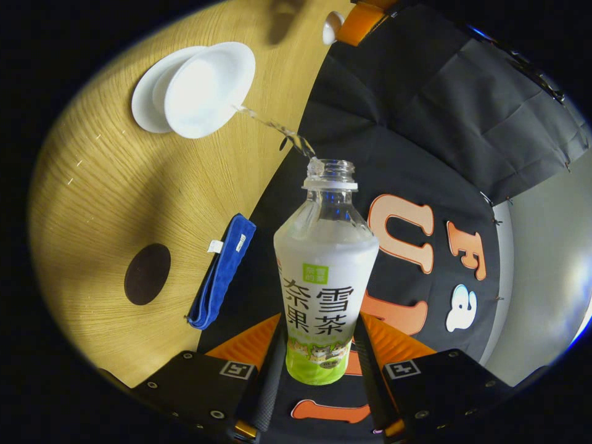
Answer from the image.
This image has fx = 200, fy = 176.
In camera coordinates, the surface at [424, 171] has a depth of 64.2 centimeters.
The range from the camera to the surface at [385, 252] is 57.2 centimeters.
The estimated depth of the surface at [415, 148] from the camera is 65.9 centimeters.
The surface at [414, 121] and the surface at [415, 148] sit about 15.6 centimeters from each other.
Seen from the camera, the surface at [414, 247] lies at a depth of 58.9 centimeters.
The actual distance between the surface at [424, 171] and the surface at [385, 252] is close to 41.7 centimeters.
